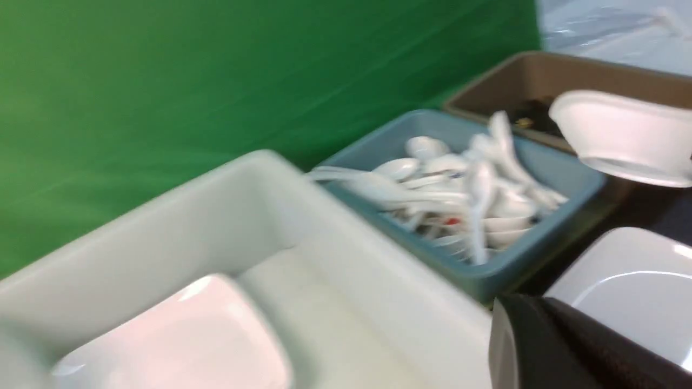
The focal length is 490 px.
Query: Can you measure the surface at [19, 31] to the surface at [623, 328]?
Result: Approx. 26.1 in
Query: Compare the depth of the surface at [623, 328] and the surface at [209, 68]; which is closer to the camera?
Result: The surface at [623, 328]
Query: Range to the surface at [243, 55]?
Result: Approx. 23.5 in
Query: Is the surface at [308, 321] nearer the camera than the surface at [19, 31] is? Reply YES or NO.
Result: NO
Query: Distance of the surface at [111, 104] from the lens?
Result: Approx. 21.6 in
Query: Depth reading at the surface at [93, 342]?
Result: Approx. 23.2 in
